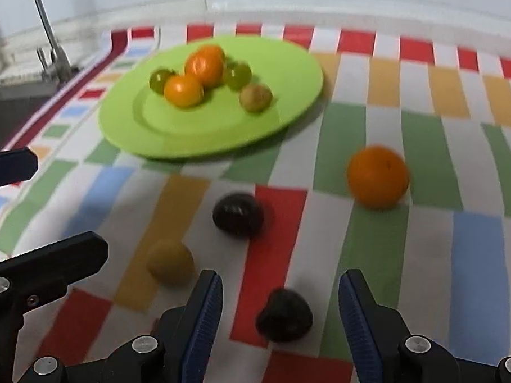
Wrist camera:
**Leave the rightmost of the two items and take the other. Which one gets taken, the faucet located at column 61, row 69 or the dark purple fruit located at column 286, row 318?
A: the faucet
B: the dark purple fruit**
A

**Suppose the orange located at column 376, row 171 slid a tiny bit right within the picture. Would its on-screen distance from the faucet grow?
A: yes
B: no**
A

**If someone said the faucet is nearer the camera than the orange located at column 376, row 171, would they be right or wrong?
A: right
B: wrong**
B

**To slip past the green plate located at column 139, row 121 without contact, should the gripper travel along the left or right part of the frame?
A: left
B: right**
B

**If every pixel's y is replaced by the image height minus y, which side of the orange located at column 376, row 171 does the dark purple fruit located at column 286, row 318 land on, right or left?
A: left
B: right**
A

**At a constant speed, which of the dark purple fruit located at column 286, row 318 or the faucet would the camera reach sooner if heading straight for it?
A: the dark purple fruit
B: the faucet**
A

